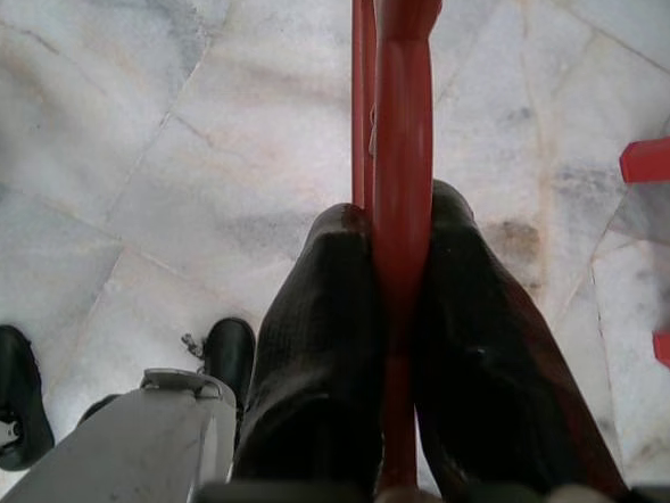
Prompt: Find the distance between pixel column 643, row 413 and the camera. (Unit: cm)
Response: 70.7 cm.

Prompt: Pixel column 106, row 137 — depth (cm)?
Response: 64.2 cm.

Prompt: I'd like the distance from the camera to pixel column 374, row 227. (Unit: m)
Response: 0.069 m.

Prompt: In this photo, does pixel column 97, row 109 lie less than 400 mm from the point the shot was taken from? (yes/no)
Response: No.

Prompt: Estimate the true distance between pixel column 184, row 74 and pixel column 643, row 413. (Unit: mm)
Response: 853 mm.

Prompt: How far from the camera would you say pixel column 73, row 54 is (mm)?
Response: 643 mm.

